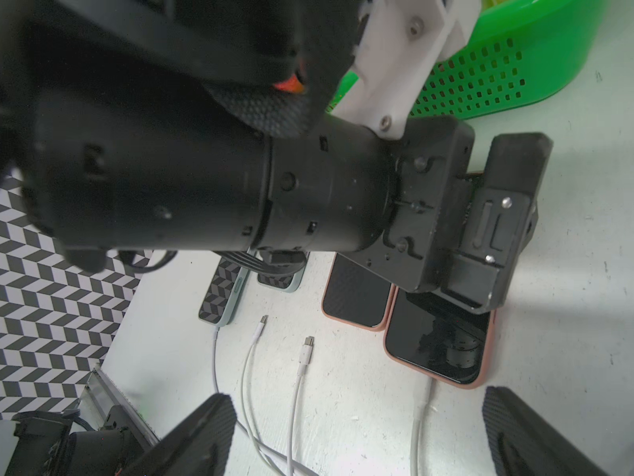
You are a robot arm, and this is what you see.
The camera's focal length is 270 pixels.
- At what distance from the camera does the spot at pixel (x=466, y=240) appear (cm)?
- It's about 10.6 centimeters away.
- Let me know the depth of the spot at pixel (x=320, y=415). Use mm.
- 213 millimeters or so.
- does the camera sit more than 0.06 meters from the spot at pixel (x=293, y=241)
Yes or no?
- Yes
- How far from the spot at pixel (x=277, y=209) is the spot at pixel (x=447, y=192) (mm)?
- ~62 millimeters
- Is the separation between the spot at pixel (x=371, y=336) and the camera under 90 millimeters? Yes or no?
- No
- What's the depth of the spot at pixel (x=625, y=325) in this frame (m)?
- I'd estimate 0.129 meters.
